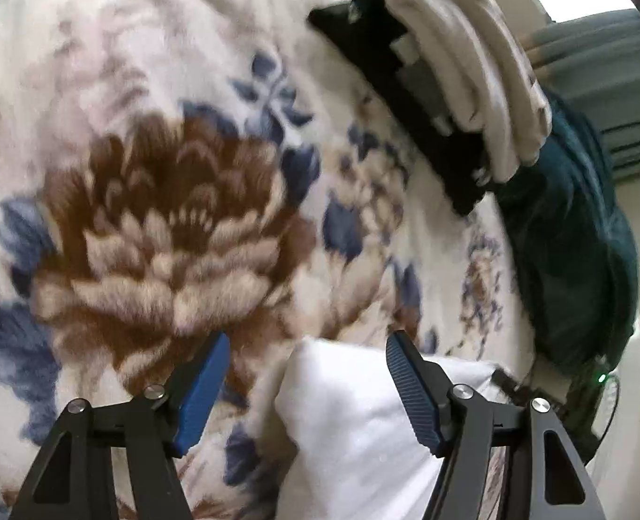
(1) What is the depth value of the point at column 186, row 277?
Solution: 123 mm.
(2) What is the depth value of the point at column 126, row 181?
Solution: 108 mm.
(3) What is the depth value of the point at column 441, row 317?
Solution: 287 mm.
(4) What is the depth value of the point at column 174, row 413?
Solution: 64 mm.
